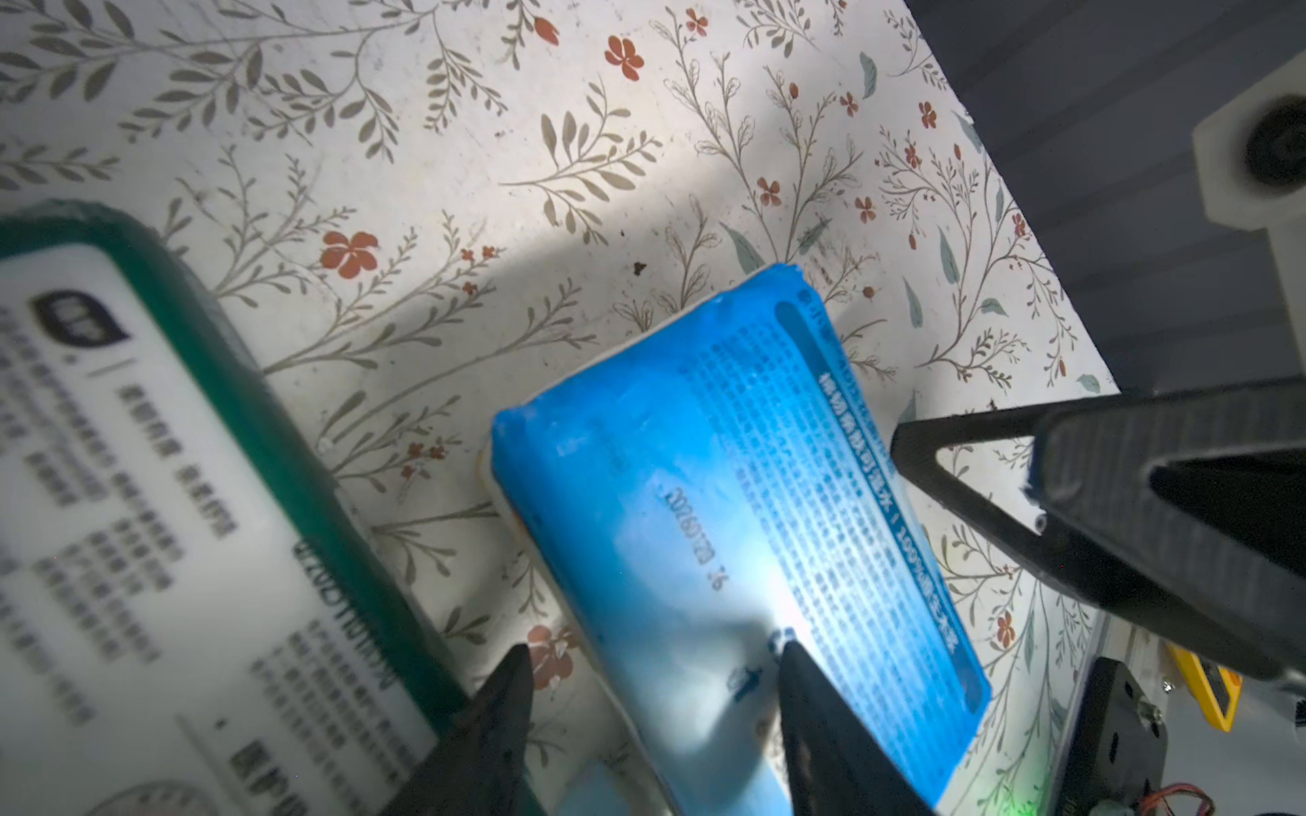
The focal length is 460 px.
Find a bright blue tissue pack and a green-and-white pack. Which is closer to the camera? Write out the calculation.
Bright blue tissue pack: at (741, 495), depth: about 9.2 cm
Green-and-white pack: at (140, 495), depth: about 6.7 cm
Comparison: 6.7 < 9.2
Closer: green-and-white pack
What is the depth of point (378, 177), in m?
0.137
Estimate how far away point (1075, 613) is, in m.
0.267
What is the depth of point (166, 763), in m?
0.063
